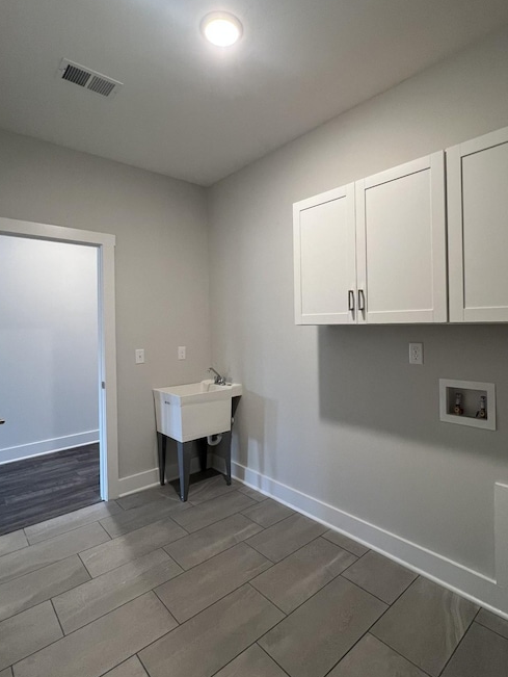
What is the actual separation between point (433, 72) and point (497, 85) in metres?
0.37

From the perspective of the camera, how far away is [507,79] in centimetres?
159

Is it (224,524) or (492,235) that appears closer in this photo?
(492,235)

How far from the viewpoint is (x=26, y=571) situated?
2161 millimetres

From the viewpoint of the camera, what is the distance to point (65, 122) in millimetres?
2392

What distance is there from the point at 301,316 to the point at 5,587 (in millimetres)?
2202

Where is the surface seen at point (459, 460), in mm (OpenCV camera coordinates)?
(1067, 622, 1844)

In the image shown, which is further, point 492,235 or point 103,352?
point 103,352

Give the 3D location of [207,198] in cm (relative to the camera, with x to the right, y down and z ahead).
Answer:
(-45, -140, 355)

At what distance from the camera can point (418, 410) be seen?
200 centimetres

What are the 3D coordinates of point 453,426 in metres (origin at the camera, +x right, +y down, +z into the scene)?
(1.05, 0.46, 1.86)

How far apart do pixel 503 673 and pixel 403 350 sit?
1400 millimetres

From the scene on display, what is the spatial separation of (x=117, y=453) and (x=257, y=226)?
2.20m

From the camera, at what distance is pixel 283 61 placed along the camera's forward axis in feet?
6.00

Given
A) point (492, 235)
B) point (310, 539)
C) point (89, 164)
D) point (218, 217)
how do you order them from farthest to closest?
point (218, 217) > point (89, 164) > point (310, 539) > point (492, 235)

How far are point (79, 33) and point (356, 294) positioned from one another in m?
1.81

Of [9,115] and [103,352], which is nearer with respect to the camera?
[9,115]

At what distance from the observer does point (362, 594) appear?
73.8 inches

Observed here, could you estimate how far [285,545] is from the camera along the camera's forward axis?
7.59 feet

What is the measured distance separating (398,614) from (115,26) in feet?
9.92

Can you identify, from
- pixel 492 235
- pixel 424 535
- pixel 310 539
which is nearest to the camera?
pixel 492 235

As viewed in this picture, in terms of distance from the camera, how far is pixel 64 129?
8.15ft

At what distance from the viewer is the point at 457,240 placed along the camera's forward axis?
5.01 ft
